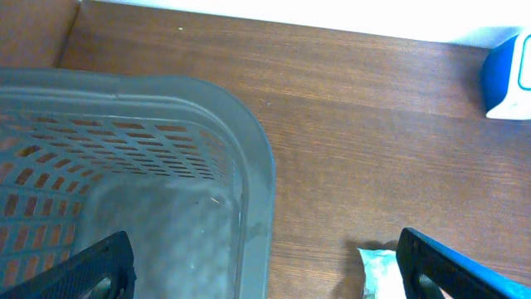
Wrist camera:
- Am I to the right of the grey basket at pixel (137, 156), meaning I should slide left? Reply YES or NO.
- YES
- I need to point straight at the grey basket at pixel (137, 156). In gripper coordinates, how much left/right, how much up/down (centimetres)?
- Shift 15.2 centimetres to the left and 7.4 centimetres down.
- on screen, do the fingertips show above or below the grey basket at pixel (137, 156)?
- In the photo, the fingertips are below the grey basket at pixel (137, 156).
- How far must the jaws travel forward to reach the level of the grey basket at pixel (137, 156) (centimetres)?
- 21.0 centimetres ahead.
